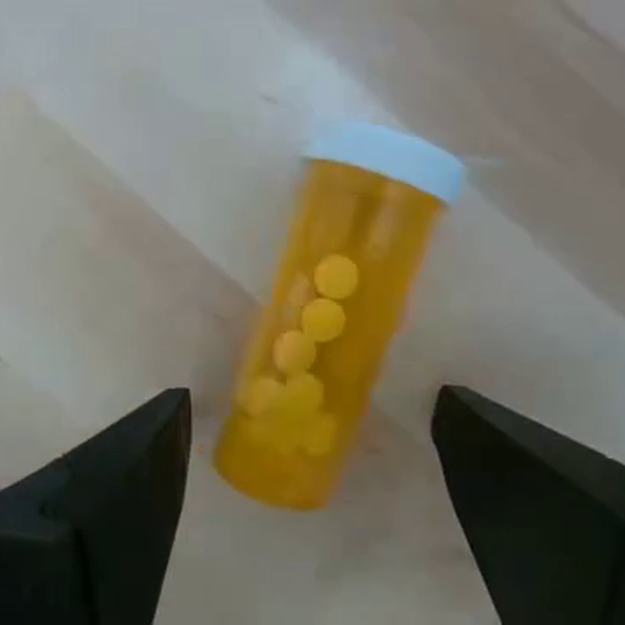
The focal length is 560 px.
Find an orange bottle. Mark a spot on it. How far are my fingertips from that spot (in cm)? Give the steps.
Where the fingertips would meet: at (321, 410), depth ≈ 10.9 cm
Orange bottle: at (332, 330), depth ≈ 9.4 cm
Ahead = object depth − fingertip depth = 9.4 − 10.9 = -1.5 cm
Right of the fingertips ≈ 0.0 cm
Down from the fingertips ≈ -1.6 cm
Distance = √(ahead² + right² + down²) = √((-1.5)² + 0.0² + (-1.6)²) = 2.2 cm
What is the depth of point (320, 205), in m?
0.10
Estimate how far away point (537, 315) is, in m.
0.10
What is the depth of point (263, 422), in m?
0.10
